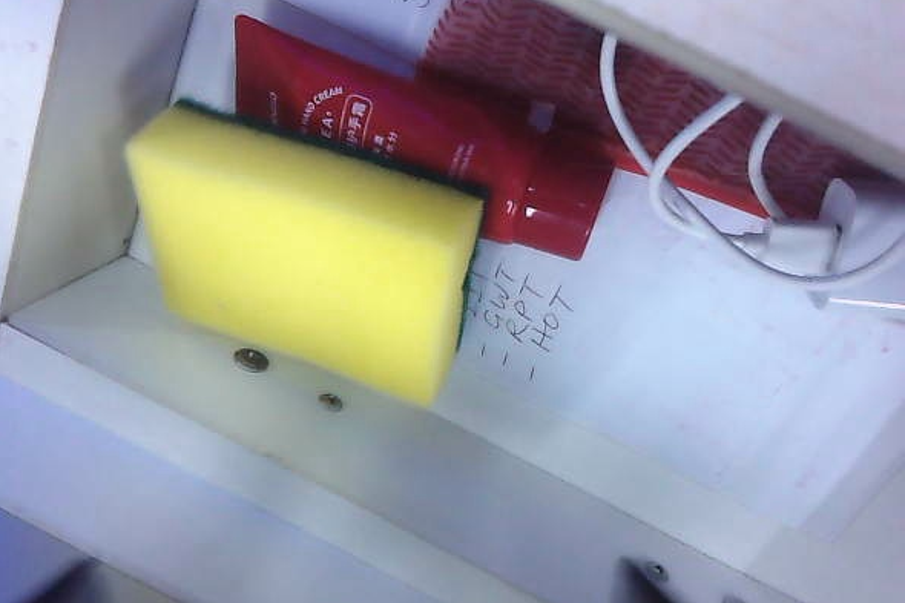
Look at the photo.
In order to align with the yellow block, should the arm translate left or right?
left
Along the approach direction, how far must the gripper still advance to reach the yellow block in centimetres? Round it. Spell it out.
eleven centimetres
